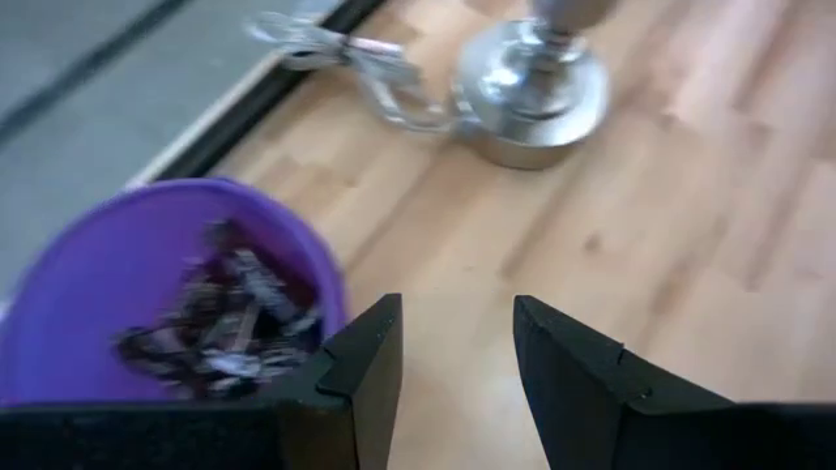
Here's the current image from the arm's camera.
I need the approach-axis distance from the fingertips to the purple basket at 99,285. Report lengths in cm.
10.1cm forward.
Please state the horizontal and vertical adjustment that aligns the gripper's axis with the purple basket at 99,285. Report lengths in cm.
You'd move 18.0cm to the left and 4.2cm down.
